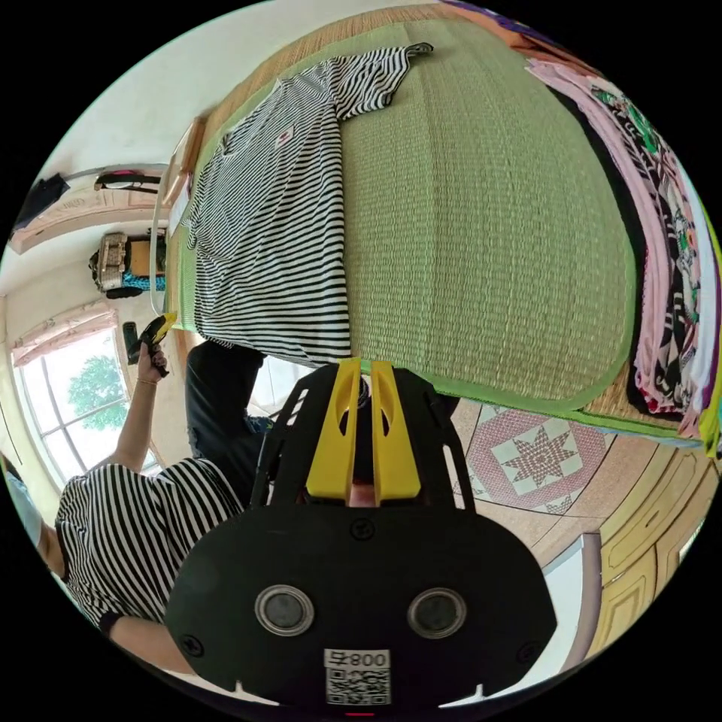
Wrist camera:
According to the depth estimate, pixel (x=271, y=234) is 337 mm from the camera.
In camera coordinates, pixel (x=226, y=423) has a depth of 574 mm.
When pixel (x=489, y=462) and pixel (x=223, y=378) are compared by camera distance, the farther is pixel (x=489, y=462).
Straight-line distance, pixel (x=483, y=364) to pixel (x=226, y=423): 706 mm.
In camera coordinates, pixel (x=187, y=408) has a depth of 568 mm.
